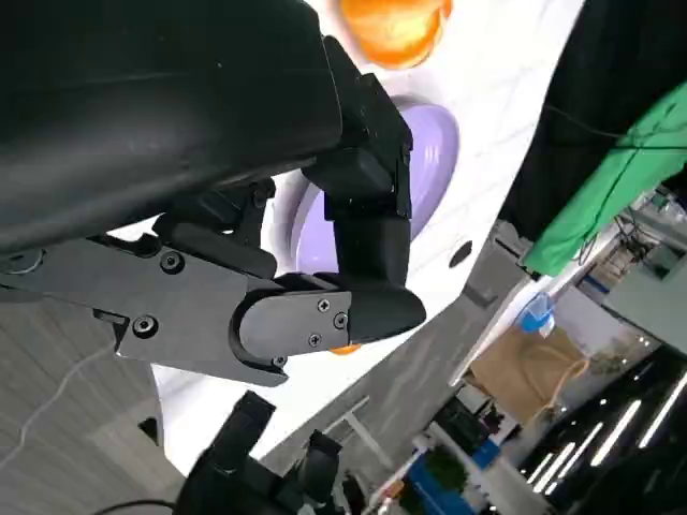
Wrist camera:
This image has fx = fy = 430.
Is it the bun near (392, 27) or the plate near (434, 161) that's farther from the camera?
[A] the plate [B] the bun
[A]
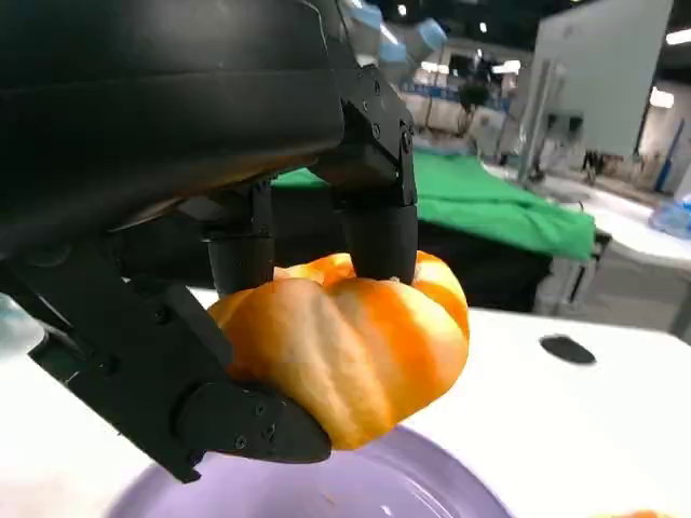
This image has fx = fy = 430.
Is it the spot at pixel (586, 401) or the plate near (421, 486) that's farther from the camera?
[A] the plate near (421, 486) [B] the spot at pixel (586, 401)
[B]
